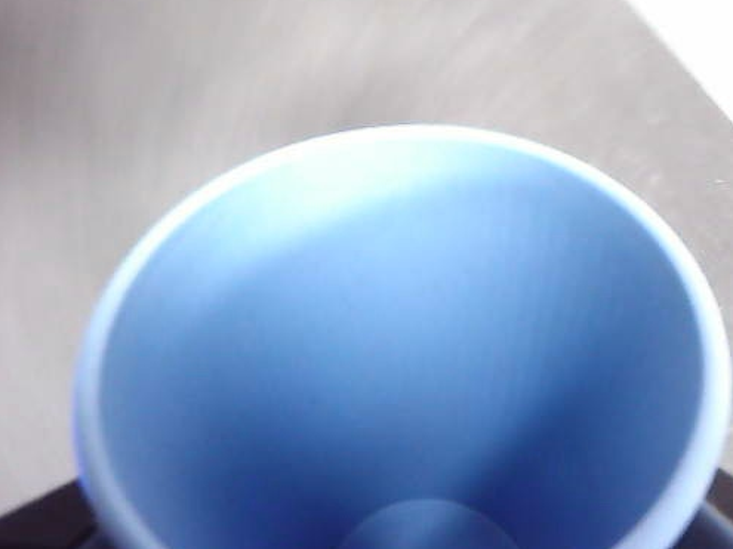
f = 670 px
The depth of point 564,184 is 96 millimetres.
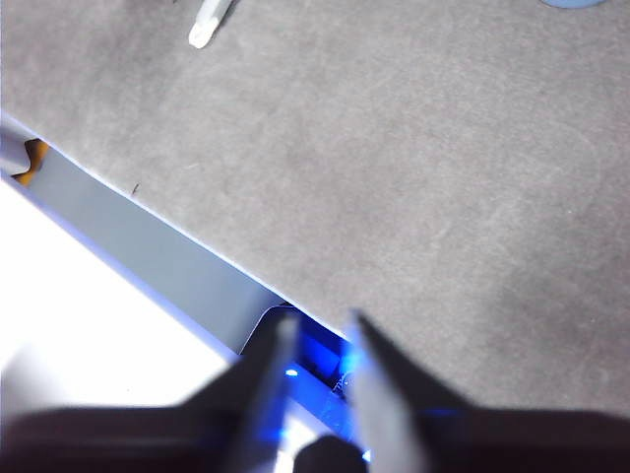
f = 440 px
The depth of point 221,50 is 331 millimetres.
